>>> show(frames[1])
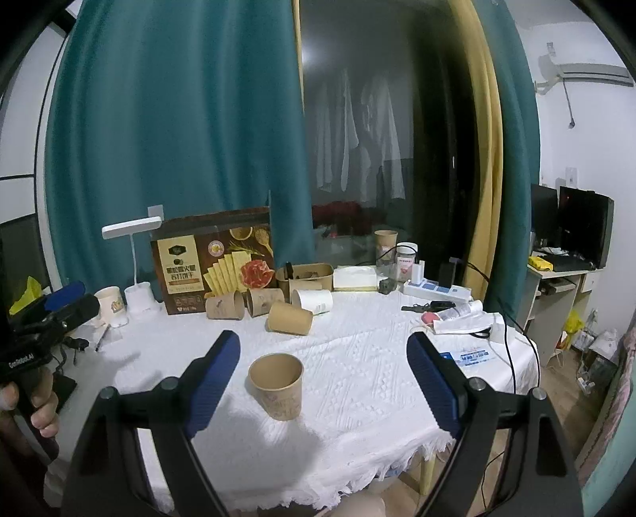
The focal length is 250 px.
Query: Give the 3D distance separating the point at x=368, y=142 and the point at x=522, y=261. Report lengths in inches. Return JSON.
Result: {"estimate_in": 40.8}
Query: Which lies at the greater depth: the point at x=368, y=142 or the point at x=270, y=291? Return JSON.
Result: {"estimate": "point at x=368, y=142"}
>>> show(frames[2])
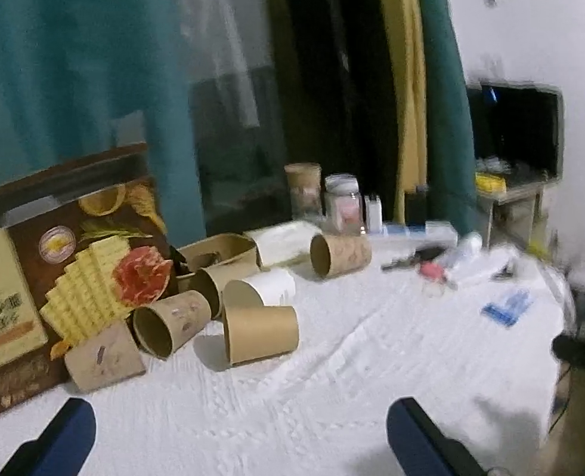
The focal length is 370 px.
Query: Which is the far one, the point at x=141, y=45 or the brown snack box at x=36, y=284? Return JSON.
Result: {"estimate": "point at x=141, y=45"}
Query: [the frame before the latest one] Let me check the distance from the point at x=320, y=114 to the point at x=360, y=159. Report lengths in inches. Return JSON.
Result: {"estimate_in": 13.9}
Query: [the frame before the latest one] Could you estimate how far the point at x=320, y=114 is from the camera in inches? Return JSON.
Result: {"estimate_in": 40.0}
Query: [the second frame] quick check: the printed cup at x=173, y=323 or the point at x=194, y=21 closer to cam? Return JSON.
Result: {"estimate": "printed cup at x=173, y=323"}
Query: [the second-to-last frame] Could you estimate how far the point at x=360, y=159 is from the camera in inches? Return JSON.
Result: {"estimate_in": 49.5}
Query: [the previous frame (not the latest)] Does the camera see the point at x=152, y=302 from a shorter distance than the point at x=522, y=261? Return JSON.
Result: {"estimate": true}
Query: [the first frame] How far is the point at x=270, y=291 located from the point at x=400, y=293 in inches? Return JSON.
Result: {"estimate_in": 14.3}
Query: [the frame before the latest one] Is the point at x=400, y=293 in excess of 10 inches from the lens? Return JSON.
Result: {"estimate": true}
